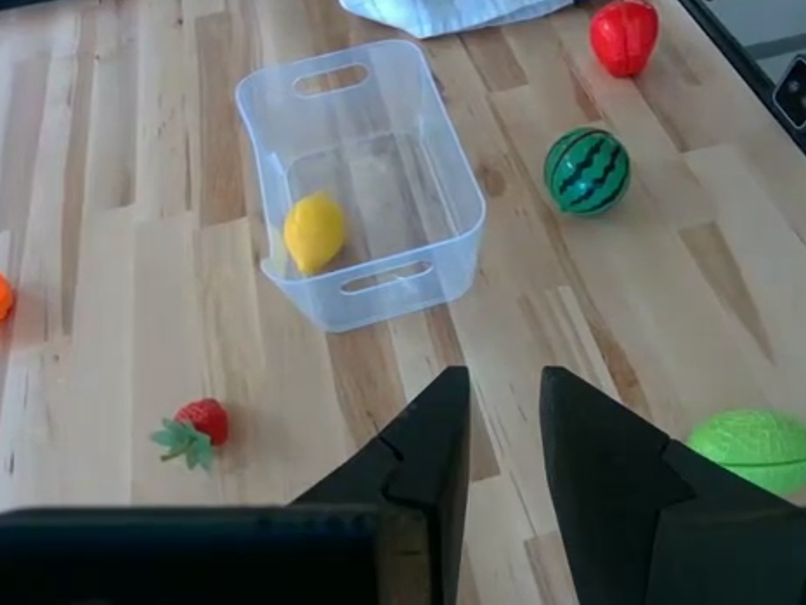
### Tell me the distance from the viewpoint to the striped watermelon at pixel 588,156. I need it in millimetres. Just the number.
394

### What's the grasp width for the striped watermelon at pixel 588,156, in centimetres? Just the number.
5.9

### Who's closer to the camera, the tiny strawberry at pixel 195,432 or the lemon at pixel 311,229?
tiny strawberry

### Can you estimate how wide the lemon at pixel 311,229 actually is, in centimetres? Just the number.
4.4

